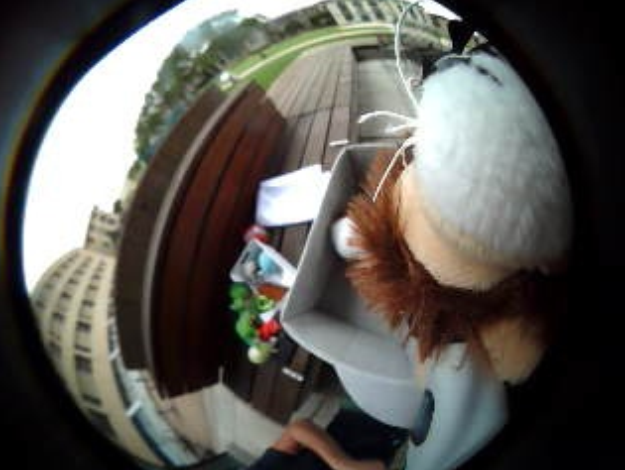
[request] Let me know the depth of the surface at <288, 280>. (in mm) No need to be exact. Format: JSON
[reply] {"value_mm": 789}
[request] If I'm looking through this camera, how far away is the surface at <334, 258>, in mm? No need to be exact. Format: JSON
[reply] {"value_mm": 345}
[request] What is the distance between the camera and the surface at <227, 110>, in mm? No need to be exact. Format: JSON
[reply] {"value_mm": 757}
[request] Camera distance of the surface at <270, 141>, in mm? No need to be exact. Format: JSON
[reply] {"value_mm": 1127}
